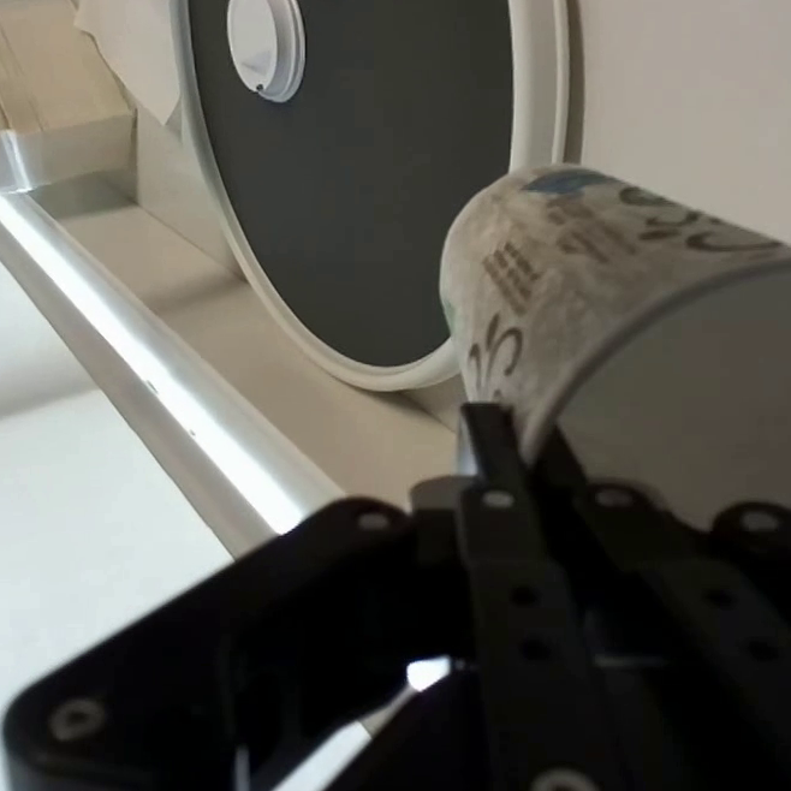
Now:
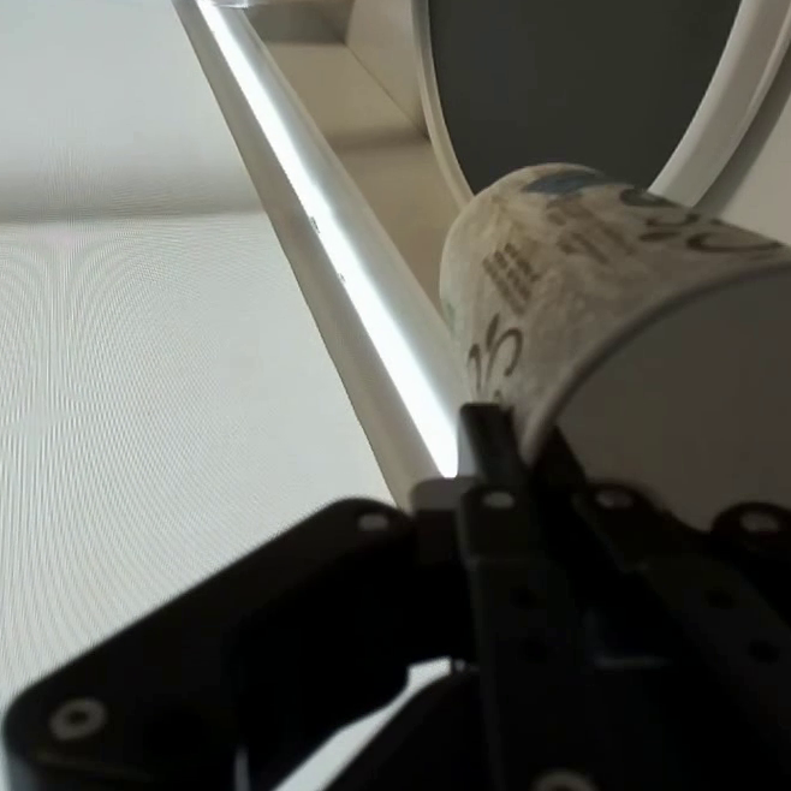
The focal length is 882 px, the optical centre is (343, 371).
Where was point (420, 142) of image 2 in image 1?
[240, 286]
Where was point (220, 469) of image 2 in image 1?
hidden
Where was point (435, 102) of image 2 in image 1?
[244, 245]
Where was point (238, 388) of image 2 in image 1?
[117, 581]
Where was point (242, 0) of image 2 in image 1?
[24, 185]
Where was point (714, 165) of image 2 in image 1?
hidden
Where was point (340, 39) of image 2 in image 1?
[132, 200]
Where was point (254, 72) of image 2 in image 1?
[54, 251]
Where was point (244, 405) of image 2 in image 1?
[128, 598]
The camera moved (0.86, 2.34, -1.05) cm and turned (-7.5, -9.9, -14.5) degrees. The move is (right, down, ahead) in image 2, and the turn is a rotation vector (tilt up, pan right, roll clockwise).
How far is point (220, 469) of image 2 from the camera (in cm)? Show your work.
In image 1: hidden, so can't triangulate
Depth ≈ 64.0 cm
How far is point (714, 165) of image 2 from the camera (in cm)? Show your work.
In image 1: hidden, so can't triangulate
Depth ≈ 46.2 cm
